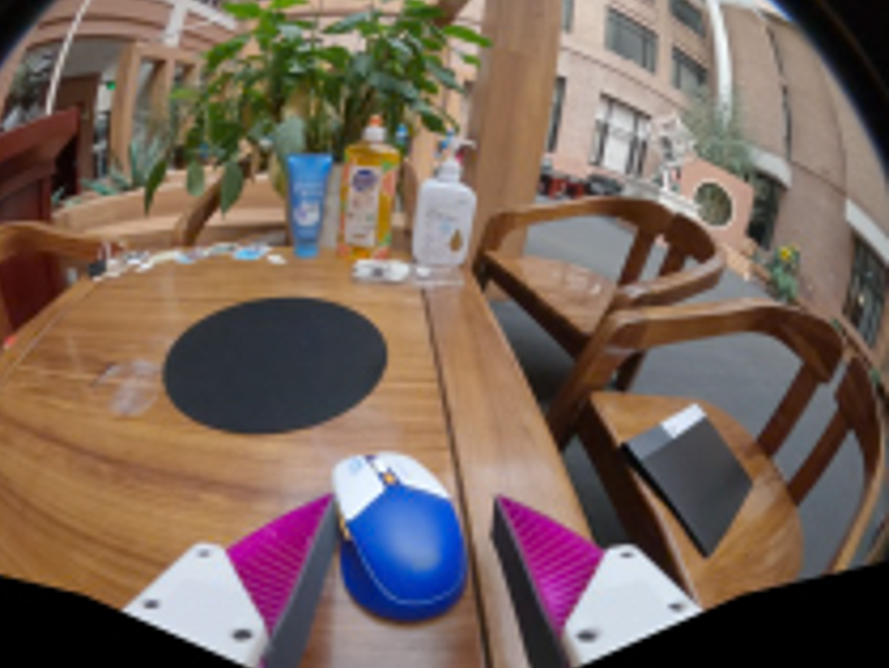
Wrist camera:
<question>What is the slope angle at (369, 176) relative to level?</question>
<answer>86°</answer>
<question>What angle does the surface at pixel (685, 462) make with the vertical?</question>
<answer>87°</answer>
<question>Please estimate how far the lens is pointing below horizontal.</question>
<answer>30°</answer>
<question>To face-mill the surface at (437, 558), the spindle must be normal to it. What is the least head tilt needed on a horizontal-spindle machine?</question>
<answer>62°</answer>
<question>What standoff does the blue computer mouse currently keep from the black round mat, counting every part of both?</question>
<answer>6.2 centimeters</answer>
